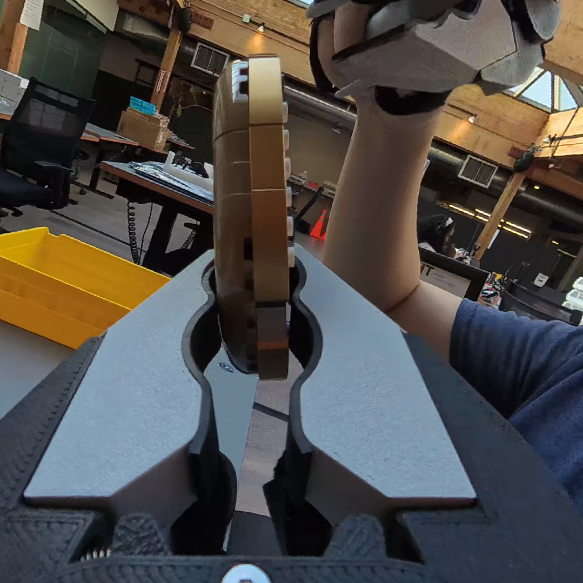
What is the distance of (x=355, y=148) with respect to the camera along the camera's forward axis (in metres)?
0.347

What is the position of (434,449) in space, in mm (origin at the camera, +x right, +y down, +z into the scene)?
(23, 25, 72)

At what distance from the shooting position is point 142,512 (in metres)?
0.064

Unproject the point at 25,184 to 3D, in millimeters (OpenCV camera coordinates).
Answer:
(-1467, -587, 2269)

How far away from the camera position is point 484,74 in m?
0.172

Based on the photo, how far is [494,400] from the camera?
409 mm

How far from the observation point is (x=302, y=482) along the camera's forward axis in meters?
0.078

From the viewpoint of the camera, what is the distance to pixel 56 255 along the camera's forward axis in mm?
800

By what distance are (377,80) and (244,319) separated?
0.098 meters

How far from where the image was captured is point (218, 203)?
0.102 metres

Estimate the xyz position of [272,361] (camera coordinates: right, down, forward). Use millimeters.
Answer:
(-6, 18, 112)

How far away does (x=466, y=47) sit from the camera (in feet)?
0.528

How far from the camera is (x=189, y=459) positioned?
0.069 meters
